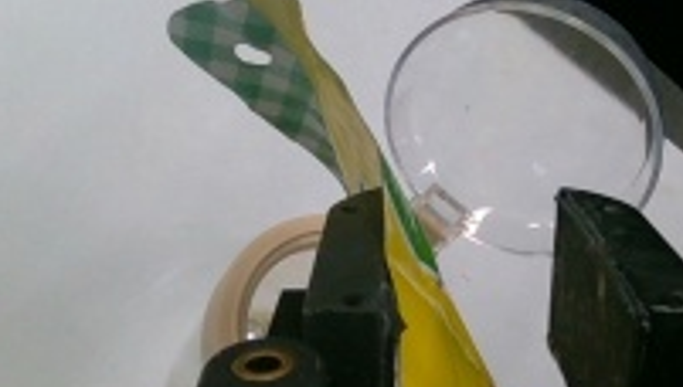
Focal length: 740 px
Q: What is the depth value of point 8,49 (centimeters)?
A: roughly 32.9 centimeters
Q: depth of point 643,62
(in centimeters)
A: roughly 18.4 centimeters
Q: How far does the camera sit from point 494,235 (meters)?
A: roughly 0.227 meters
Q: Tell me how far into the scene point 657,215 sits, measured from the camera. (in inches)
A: roughly 16.6 inches
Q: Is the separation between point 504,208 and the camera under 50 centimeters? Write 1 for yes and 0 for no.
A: 1
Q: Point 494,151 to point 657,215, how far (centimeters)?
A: roughly 24.6 centimeters
